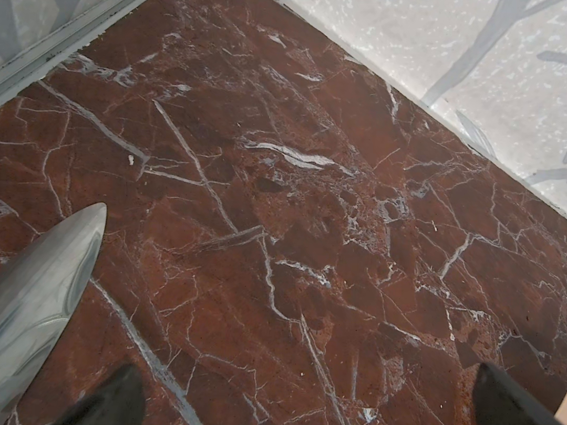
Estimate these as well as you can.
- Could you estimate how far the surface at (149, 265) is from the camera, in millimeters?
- About 284 millimeters from the camera.
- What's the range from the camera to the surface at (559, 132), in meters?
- That's 0.455 meters.
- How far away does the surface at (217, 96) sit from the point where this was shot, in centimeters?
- I'd estimate 36.0 centimeters.
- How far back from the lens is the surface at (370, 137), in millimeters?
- Estimated at 417 millimeters.
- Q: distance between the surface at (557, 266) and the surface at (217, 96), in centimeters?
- They're about 47.9 centimeters apart.
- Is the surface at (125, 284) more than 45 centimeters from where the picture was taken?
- No
